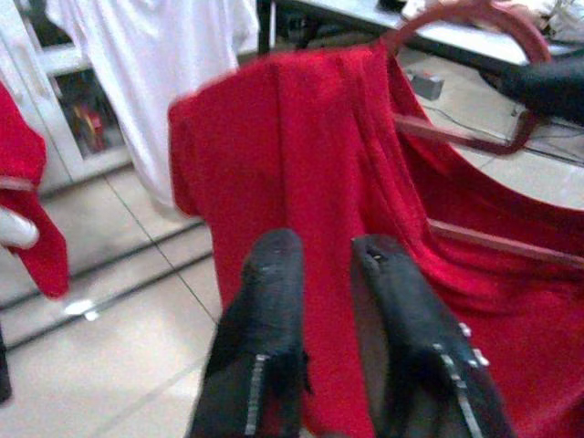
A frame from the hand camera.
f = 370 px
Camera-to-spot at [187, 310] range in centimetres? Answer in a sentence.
The spot at [187, 310] sits about 98.8 cm away.
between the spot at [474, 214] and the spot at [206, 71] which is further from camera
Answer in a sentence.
It would be the spot at [206, 71].
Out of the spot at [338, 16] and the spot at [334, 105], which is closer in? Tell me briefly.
Going with the spot at [334, 105].
